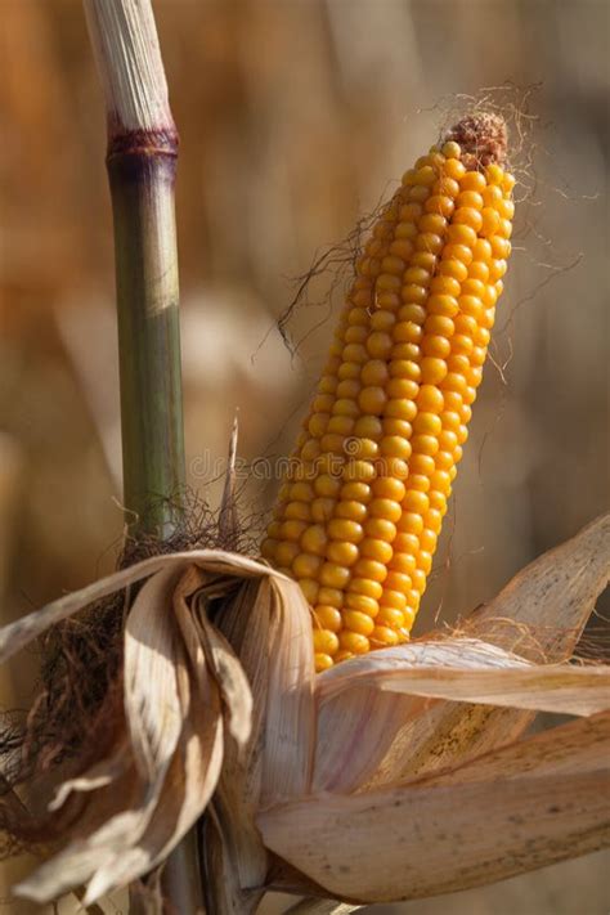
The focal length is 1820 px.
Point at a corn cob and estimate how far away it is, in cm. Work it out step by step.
Location: (397, 397)
Opposite edges: (319, 667), (478, 119)
Span in the image = sqrt((478 - 319)**2 + (667 - 119)**2) = 571 px
True span ~ 18.2 cm
Depth = focal length * true span / span in the image = 1820 * 18.2 / 571 = 58.0 cm
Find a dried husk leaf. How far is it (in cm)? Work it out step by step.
Location: (274, 729)
Opposite edges: (238, 911), (285, 579)
Span in the image = sqrt((285 - 238)**2 + (911 - 579)**2) = 335 px
True span ~ 10.0 cm
Depth = focal length * true span / span in the image = 1820 * 10.0 / 335 = 54.3 cm
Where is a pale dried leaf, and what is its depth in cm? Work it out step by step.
Location: (155, 676)
Opposite edges: (152, 781), (157, 573)
Span in the image = sqrt((157 - 152)**2 + (781 - 573)**2) = 208 px
True span ~ 5.9 cm
Depth = focal length * true span / span in the image = 1820 * 5.9 / 208 = 51.6 cm
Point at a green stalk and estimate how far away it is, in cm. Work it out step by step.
Location: (149, 330)
Opposite edges: (142, 133), (153, 534)
Span in the image = sqrt((153 - 142)**2 + (534 - 133)**2) = 401 px
True span ~ 12.7 cm
Depth = focal length * true span / span in the image = 1820 * 12.7 / 401 = 57.6 cm
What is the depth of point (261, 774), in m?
0.536
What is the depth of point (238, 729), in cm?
51.3
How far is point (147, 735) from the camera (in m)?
0.502
